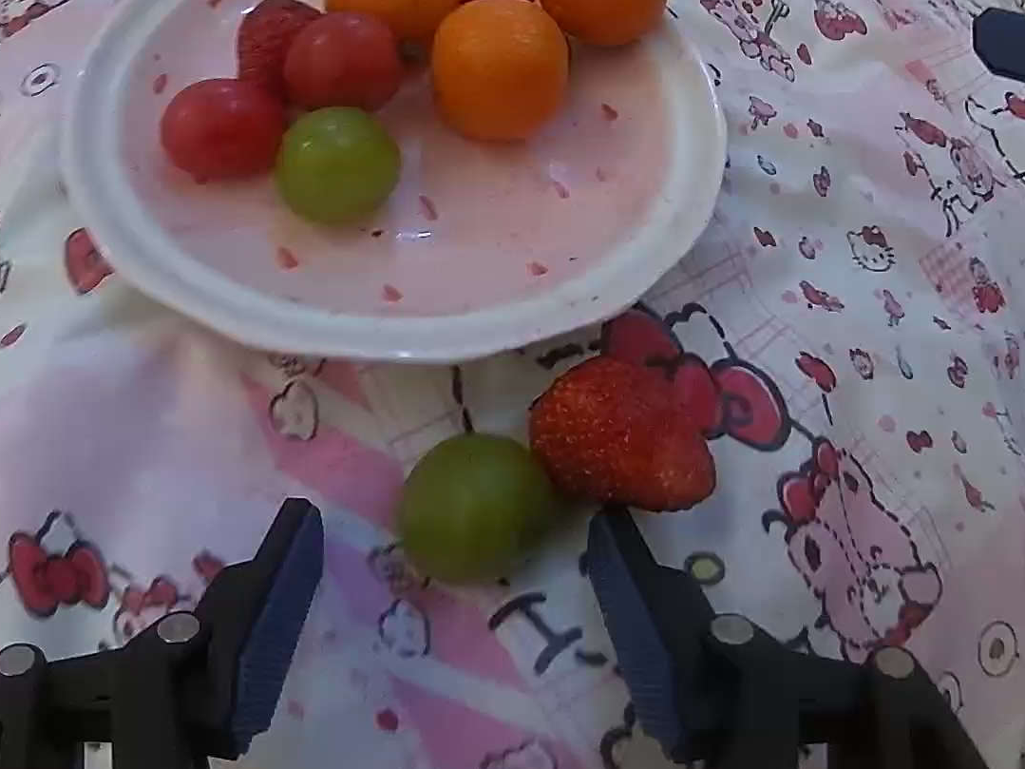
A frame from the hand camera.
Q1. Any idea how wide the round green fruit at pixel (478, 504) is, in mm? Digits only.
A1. 32

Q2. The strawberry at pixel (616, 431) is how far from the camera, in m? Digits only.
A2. 0.113

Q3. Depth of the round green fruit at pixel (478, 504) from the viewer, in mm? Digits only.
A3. 110

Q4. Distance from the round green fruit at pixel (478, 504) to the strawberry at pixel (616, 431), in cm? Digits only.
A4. 3.1

